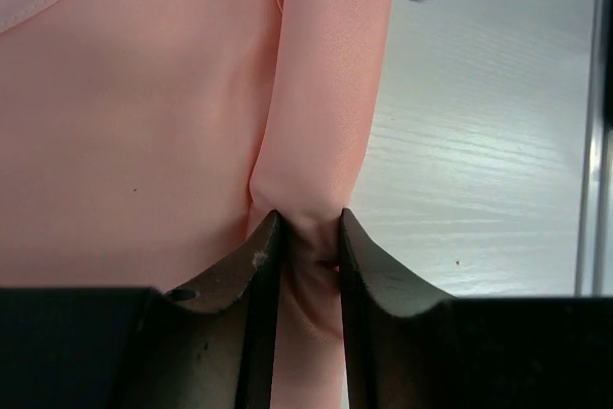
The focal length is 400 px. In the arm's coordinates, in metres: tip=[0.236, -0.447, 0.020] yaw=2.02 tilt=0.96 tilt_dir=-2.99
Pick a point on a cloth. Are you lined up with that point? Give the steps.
Cloth: pixel (177, 84)
Where the gripper would land if it went straight down: (307, 218)
Gap right in the image ~ -0.045 m
Gap up in the image ~ 0.049 m
Image right, in the arm's axes = (cos(yaw), sin(yaw)) = (cos(2.02), sin(2.02)) = (-0.434, 0.901)
Image up, in the arm's axes = (-sin(yaw), cos(yaw)) = (-0.901, -0.434)
Move = gap right * image right + gap up * image up = -0.045 * (-0.434, 0.901) + 0.049 * (-0.901, -0.434) = (-0.025, -0.062) m
Target = tip + move = (0.236, -0.447) + (-0.025, -0.062) = (0.211, -0.509) m
Length of the move = sqrt((-0.025)**2 + (-0.062)**2) = 0.067 m
Lined up (within 0.02 m)? 0.067 >= 0.02, so no
